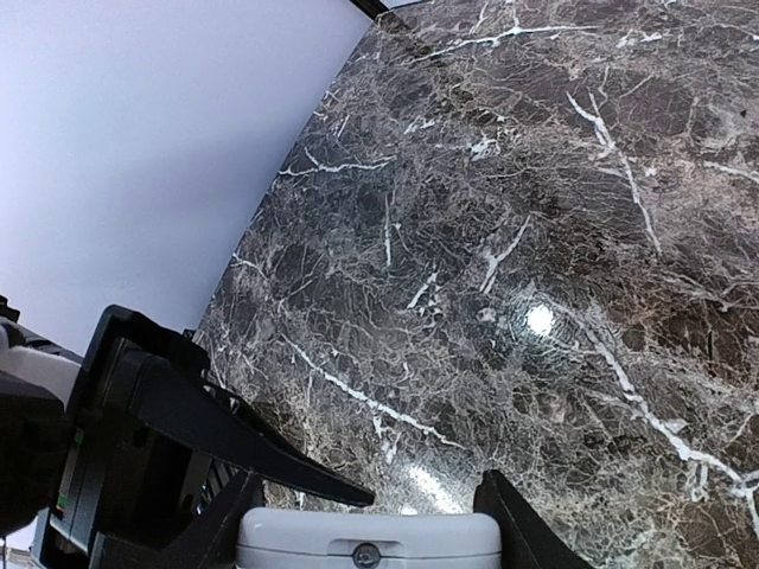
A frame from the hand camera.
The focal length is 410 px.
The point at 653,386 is zero centimetres above the countertop.
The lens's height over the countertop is twenty-six centimetres.
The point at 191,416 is twenty-one centimetres above the countertop.
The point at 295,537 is twenty-one centimetres above the countertop.
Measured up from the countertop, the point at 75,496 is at twenty-four centimetres.
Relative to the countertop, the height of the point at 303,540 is twenty-one centimetres.
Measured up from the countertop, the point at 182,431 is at twenty-one centimetres.
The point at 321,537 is twenty centimetres above the countertop.
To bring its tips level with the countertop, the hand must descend eighteen centimetres.
